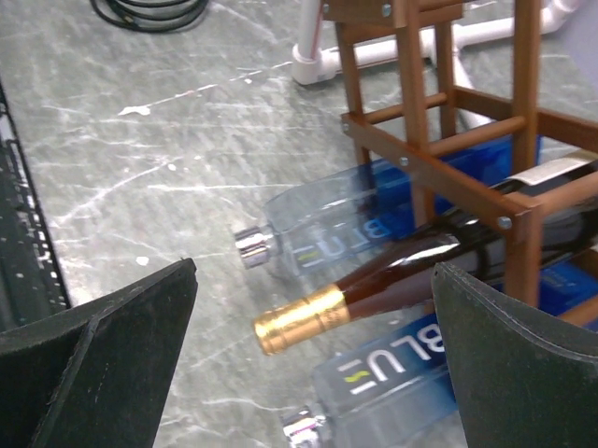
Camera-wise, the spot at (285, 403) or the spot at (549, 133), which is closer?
the spot at (549, 133)

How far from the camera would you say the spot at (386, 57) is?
approximately 19.7 inches

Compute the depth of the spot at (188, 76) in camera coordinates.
approximately 19.4 inches

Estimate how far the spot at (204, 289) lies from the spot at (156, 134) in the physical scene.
approximately 7.3 inches

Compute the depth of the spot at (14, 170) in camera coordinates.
approximately 17.2 inches

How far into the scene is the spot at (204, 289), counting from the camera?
approximately 16.3 inches

